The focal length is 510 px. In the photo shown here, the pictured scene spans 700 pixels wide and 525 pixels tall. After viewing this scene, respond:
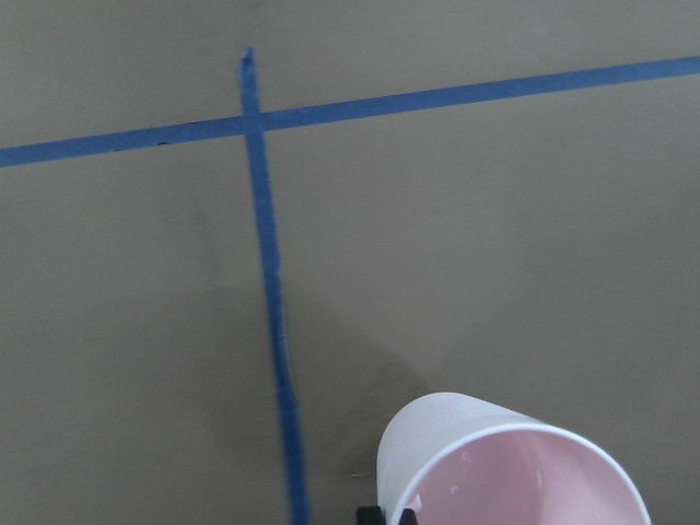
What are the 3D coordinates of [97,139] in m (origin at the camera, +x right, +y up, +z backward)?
(-0.130, 0.065, -0.262)

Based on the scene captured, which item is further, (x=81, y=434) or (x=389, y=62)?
(x=389, y=62)

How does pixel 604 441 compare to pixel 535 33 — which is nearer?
pixel 604 441

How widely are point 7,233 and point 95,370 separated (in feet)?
0.272

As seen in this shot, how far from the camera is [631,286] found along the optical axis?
10.37 inches

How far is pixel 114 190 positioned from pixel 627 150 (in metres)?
0.270

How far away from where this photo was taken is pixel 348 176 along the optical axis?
26.5cm

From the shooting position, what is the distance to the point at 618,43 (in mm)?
279

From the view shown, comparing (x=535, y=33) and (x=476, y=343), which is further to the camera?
(x=535, y=33)

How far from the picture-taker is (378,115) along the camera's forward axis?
0.883 ft

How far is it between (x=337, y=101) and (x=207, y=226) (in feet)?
0.311

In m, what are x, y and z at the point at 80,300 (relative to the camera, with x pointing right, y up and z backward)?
(-0.134, -0.017, -0.253)

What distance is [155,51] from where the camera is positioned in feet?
0.880

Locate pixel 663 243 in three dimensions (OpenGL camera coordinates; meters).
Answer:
(0.164, 0.012, -0.266)

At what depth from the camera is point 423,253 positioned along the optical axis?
0.262 meters

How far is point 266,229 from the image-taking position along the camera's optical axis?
0.260 m

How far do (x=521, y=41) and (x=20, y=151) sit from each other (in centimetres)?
27.0

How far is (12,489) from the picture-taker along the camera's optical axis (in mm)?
241

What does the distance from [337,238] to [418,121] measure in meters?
0.076

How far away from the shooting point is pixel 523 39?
27.7 cm

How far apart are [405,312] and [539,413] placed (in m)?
0.084
